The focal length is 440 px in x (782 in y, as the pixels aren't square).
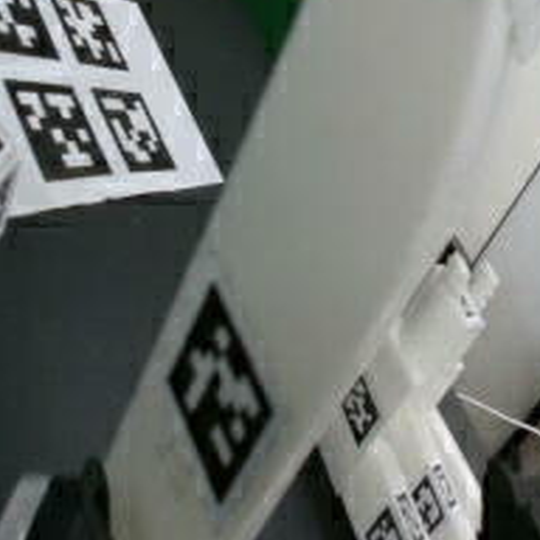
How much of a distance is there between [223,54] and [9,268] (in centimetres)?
33.2

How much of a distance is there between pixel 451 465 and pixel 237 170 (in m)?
0.333

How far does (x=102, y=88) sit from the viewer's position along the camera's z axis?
1.044ft

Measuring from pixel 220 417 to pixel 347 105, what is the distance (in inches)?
1.78

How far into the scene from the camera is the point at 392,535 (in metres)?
0.278

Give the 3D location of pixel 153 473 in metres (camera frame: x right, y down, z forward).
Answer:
(-0.027, 0.027, 0.104)

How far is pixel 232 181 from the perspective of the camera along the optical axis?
87 mm

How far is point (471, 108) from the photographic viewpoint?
6.5 cm

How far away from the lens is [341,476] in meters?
0.296

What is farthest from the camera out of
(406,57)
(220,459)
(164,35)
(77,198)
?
(164,35)

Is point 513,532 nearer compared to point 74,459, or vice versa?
point 513,532

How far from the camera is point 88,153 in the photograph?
27.8 cm

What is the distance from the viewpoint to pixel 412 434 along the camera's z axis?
34.2 cm

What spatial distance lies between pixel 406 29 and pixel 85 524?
0.070 meters

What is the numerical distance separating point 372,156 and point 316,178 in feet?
0.034

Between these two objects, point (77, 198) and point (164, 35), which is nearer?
point (77, 198)

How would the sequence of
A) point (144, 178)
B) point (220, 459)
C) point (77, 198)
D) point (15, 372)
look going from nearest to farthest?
point (220, 459)
point (15, 372)
point (77, 198)
point (144, 178)

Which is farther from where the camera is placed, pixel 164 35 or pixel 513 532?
pixel 164 35

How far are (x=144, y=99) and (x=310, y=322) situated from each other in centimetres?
29.8

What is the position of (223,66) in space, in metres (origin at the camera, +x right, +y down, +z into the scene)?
(-0.051, -0.126, 0.488)

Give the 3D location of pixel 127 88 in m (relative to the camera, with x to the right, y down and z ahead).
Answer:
(-0.109, -0.078, 0.340)

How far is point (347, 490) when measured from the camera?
294 millimetres

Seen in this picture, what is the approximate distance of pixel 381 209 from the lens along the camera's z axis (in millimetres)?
73
